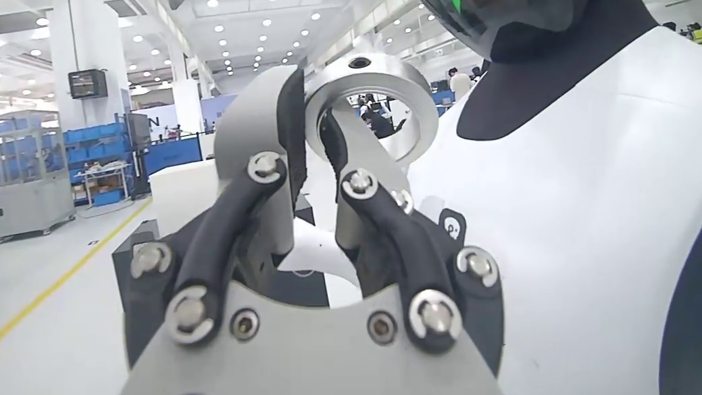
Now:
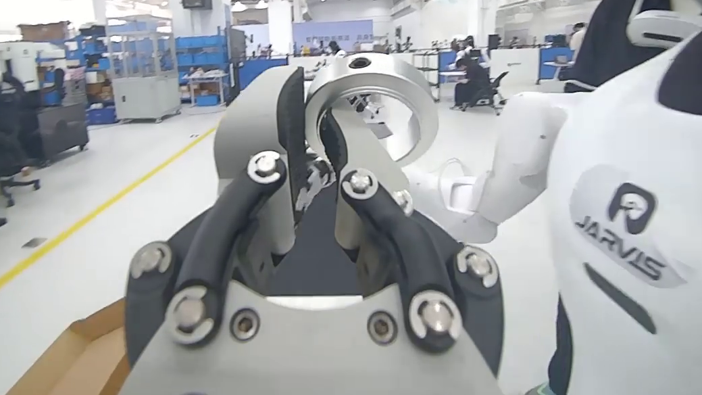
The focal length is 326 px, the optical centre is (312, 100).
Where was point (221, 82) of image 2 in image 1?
[124, 174]
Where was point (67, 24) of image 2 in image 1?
out of view
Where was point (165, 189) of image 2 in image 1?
[60, 314]
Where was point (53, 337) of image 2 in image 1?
out of view
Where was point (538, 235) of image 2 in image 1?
hidden
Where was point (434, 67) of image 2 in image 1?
hidden
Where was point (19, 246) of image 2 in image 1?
out of view
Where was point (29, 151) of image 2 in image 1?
out of view
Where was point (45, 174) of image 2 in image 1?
out of view
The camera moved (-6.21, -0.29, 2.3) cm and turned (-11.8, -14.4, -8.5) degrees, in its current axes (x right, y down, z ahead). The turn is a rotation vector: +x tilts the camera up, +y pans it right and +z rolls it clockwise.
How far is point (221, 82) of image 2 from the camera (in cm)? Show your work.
Same point in image 1: (124, 174)
Lens distortion: small
With the camera's turn undone = (124, 174) rotated by (11.8, 14.4, 8.5) degrees = (220, 82)
Shift in x = 220 − 221 = -1 px, too small to triangulate
Estimated depth ≈ 664.8 cm
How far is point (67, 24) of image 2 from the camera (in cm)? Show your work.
Same point in image 1: out of view, so can't triangulate
Estimated depth ≈ 650.4 cm
